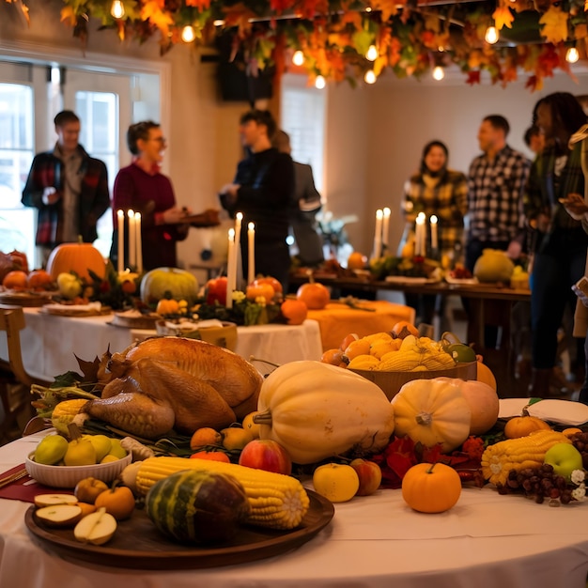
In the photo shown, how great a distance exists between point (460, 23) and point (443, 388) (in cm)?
490

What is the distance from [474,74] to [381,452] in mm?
5492

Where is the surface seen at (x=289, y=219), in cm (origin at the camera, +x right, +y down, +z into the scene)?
(-2, -41, 529)

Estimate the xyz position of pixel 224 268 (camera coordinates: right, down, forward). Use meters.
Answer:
(-0.46, -0.17, 6.42)

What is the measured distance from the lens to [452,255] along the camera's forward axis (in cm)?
708

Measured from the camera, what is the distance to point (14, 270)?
4375mm

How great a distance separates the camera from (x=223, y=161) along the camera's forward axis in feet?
25.2

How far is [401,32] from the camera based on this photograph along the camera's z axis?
642cm

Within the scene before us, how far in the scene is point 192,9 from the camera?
606 cm

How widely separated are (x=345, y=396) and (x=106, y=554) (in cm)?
54

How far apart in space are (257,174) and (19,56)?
6.58 feet

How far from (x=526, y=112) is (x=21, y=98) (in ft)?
17.3

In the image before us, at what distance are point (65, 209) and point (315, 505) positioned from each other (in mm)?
5084

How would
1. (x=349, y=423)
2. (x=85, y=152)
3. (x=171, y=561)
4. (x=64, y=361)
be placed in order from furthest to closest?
1. (x=85, y=152)
2. (x=64, y=361)
3. (x=349, y=423)
4. (x=171, y=561)

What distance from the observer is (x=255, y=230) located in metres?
5.21

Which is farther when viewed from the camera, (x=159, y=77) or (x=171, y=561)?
(x=159, y=77)

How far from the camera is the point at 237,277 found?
394 centimetres

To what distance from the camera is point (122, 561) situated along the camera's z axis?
127cm

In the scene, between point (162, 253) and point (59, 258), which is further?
point (162, 253)

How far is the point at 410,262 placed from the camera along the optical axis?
5453 millimetres

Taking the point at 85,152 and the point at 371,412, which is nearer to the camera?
the point at 371,412

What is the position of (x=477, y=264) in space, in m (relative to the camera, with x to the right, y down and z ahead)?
(1.03, -0.17, 5.39)

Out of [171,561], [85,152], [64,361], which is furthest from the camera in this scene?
[85,152]
